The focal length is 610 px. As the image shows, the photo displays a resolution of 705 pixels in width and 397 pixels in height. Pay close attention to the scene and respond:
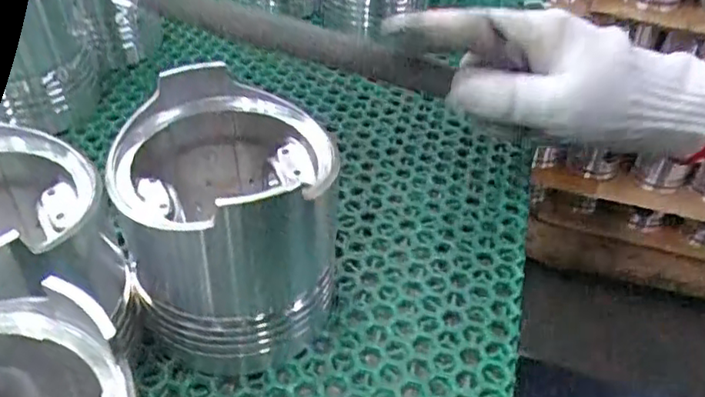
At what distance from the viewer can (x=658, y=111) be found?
0.969 ft

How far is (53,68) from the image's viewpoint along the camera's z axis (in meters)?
0.363

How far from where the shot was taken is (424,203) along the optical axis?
1.098 ft

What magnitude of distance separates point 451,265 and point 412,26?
120 mm

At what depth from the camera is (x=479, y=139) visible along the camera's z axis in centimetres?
37.2

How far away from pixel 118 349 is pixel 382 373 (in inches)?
5.16

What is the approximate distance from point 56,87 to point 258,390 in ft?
0.787

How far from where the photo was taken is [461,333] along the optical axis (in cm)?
27.3

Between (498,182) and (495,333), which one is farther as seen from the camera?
(498,182)

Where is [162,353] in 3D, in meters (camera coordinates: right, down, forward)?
(-0.080, 0.065, 0.256)

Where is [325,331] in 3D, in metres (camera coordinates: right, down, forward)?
(-0.012, 0.058, 0.269)

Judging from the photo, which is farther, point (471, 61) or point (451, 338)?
point (471, 61)

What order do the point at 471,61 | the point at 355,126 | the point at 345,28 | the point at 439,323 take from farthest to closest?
the point at 345,28
the point at 355,126
the point at 471,61
the point at 439,323

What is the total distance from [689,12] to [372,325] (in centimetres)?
78.0

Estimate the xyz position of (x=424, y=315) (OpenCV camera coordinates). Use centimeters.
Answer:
(3.3, 5.3, 28.0)

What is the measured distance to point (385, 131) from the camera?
37.8 centimetres

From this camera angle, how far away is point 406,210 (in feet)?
1.079

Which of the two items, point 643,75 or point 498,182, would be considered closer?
point 643,75

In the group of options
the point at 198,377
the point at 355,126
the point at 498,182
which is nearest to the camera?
the point at 198,377

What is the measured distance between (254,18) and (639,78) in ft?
1.007

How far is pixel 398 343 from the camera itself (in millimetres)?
267

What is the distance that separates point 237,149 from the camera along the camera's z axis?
26.8 centimetres

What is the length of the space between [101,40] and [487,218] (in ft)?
0.949
